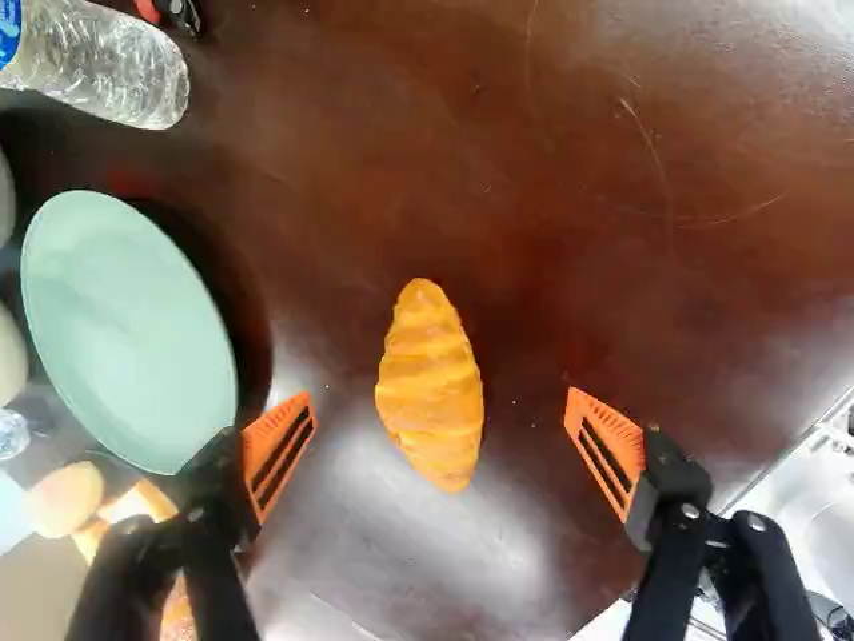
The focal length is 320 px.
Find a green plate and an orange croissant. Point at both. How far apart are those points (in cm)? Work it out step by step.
Green plate: at (123, 317), depth ≈ 26.9 cm
Orange croissant: at (429, 394), depth ≈ 17.5 cm
Offset in the image plane ≈ 27.2 cm
Depth offset = 26.9 - 17.5 = 9.4 cm
Straight-line distance = √(offset in the image plane² + depth offset²) = √(27.2² + 9.4²) = 28.8 cm
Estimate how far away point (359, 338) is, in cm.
22.3
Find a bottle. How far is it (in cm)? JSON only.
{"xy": [147, 76], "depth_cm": 17.9}
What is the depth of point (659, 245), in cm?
16.3
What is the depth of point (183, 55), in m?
0.198
